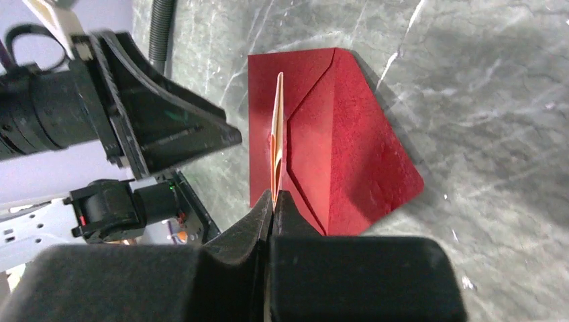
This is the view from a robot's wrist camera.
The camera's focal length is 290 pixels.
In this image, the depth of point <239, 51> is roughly 30 cm.
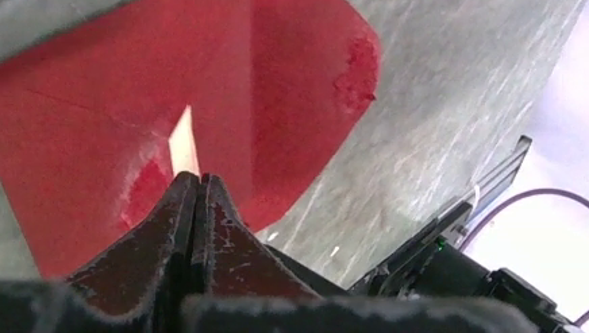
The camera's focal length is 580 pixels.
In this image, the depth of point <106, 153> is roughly 19 cm.
